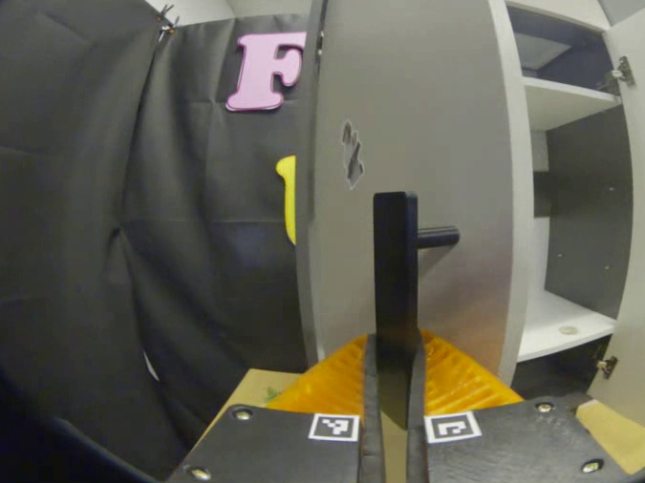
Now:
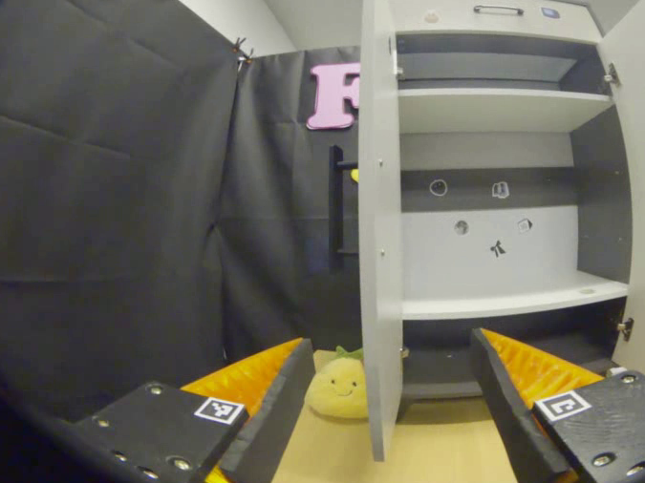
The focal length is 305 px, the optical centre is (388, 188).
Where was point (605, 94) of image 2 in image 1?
[608, 92]
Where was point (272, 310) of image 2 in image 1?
[196, 329]
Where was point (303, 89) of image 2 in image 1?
[226, 62]
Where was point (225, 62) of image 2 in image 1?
[144, 33]
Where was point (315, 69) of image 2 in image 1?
[244, 39]
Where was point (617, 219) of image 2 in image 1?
[606, 242]
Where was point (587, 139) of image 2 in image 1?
[570, 142]
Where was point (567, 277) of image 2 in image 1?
[533, 298]
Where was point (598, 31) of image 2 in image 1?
[606, 17]
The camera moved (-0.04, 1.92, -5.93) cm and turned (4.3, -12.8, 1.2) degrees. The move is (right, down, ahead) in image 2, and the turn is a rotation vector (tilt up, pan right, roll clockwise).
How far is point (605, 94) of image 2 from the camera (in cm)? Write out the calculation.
In image 1: (608, 92)
Lens distortion: too large to triangulate
Estimated depth ≈ 16.8 cm
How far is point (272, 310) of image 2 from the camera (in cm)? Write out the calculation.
In image 1: (196, 329)
Lens distortion: too large to triangulate
Estimated depth ≈ 32.0 cm
